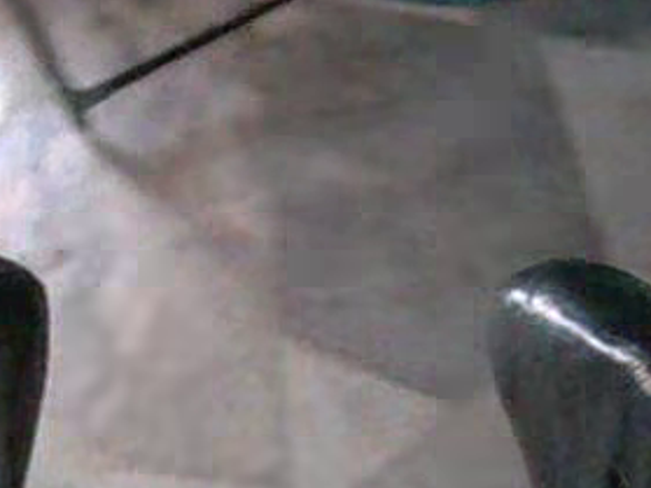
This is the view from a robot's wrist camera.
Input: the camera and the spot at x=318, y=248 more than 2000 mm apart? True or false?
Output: False
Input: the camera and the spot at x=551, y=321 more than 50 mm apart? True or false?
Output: True
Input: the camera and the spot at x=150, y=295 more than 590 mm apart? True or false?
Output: True
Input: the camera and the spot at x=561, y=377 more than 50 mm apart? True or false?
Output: True
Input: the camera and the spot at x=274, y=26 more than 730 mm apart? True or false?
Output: True
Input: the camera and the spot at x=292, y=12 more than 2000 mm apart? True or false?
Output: False
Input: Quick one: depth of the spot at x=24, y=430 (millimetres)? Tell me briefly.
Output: The depth is 88 mm.
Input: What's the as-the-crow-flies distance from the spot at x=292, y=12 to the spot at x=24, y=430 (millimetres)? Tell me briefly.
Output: Around 974 mm.
